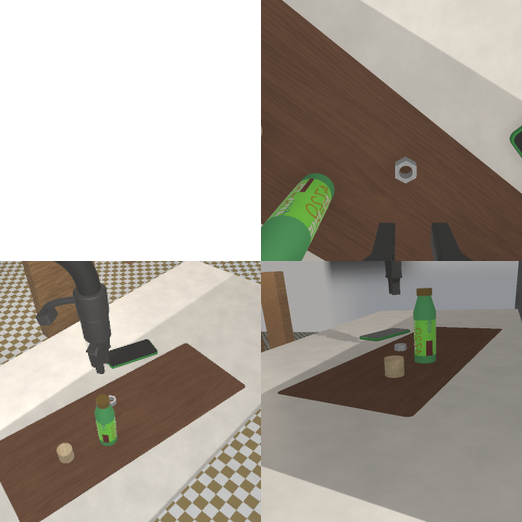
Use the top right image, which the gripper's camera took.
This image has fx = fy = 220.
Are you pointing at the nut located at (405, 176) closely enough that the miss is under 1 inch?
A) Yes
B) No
A)
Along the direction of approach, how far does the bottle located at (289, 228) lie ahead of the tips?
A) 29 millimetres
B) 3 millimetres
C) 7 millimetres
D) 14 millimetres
A)
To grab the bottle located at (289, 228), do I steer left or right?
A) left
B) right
A)
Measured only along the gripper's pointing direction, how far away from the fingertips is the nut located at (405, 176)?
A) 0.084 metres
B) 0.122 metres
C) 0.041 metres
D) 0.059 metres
B)
